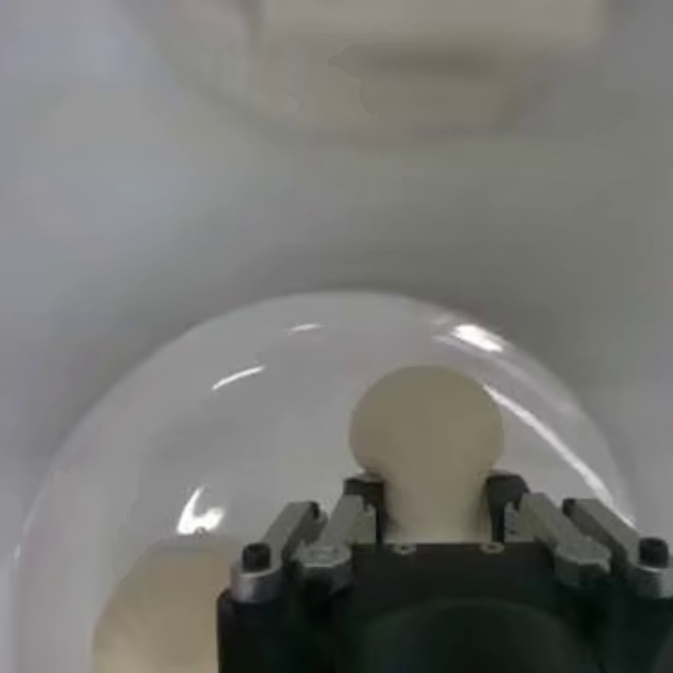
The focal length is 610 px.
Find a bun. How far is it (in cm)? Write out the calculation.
Pixel: (424, 435)
Endpoints: (353, 453), (501, 453)
Span in pixels = 501 - 353 = 148 px
Real span ≈ 5.5 cm
Distance from the camera = focal length * real span / span in pixels = 610 * 5.5 / 148 = 22.7 cm
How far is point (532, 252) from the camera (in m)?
0.333
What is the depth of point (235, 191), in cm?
31.2
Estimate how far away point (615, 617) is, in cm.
14.0
